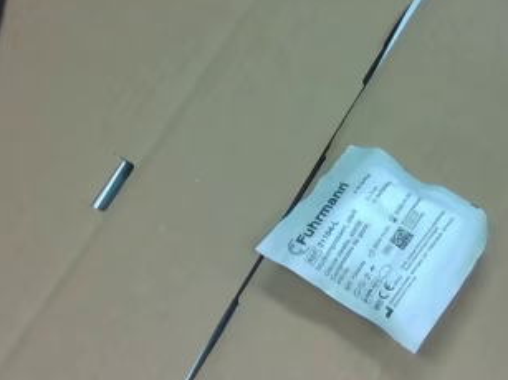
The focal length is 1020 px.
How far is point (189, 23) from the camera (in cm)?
53.1
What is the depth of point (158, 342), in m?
0.462
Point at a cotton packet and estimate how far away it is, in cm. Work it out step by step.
Location: (378, 242)
Edge pixels: (311, 192), (458, 288)
Size in the image = √((458 − 311)² + (288 − 192)²) = 176 px
Actual size ≈ 8.0 cm
Distance = focal length × actual size / size in the image = 1020 × 8.0 / 176 = 46.4 cm
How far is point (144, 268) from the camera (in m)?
0.477
